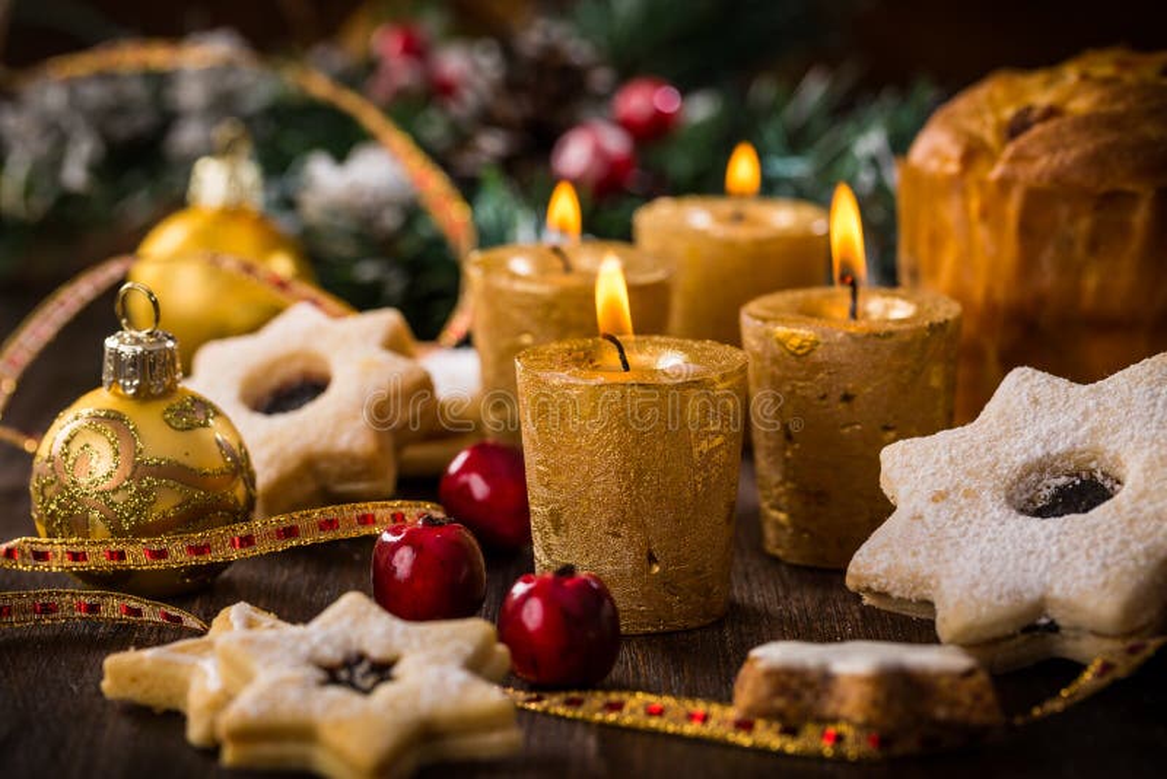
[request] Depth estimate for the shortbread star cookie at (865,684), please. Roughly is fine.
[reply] 13 in
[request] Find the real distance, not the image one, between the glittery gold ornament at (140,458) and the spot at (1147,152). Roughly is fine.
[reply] 8 in
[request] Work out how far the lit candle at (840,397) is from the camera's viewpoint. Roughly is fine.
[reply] 16 in
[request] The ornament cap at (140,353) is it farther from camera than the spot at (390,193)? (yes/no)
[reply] no
